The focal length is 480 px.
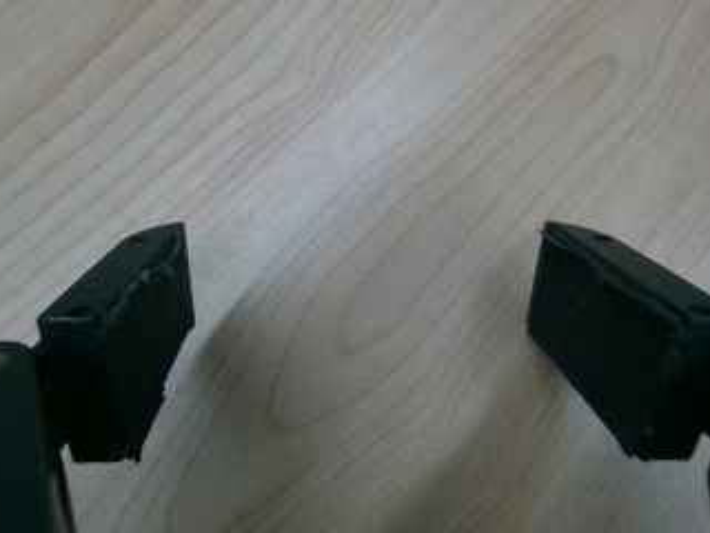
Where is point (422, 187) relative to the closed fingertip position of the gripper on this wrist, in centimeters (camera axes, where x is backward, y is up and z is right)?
(-0.4, 2.5, 1.2)

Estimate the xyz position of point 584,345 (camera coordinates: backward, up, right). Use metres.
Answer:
(-0.081, -0.013, 0.038)

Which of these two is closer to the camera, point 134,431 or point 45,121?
point 134,431

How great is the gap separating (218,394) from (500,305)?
6.3 centimetres

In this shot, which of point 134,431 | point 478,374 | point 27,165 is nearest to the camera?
point 134,431

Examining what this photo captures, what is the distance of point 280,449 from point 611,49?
0.130 meters

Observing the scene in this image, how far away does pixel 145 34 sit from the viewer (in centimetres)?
14.0

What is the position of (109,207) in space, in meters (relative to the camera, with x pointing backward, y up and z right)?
(-0.118, 0.015, -0.062)

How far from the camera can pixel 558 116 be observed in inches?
4.86

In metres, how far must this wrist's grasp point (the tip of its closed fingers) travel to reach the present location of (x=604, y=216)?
0.056

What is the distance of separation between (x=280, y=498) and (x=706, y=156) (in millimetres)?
123

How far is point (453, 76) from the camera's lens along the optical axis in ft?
0.424

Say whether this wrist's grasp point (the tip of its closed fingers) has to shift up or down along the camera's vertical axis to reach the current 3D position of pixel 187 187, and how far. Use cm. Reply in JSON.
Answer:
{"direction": "up", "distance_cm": 2.6}

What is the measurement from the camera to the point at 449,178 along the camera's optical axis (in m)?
0.118

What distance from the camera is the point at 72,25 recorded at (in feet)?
0.466

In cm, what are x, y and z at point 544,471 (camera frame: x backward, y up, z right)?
(-9.4, -3.9, 3.6)

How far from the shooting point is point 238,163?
0.121m

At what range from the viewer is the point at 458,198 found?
0.116 metres

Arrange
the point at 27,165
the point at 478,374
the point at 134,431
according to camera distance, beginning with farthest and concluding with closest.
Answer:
the point at 27,165, the point at 478,374, the point at 134,431

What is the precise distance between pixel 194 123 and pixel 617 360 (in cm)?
11.1

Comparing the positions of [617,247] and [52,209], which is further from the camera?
[52,209]

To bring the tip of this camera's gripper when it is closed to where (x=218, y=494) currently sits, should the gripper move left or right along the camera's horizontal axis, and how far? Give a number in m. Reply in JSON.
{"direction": "left", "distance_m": 0.031}

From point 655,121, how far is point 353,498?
0.372ft

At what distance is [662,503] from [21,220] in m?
0.154

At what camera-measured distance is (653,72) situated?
0.419ft

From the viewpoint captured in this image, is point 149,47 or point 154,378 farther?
point 149,47

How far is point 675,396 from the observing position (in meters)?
0.068
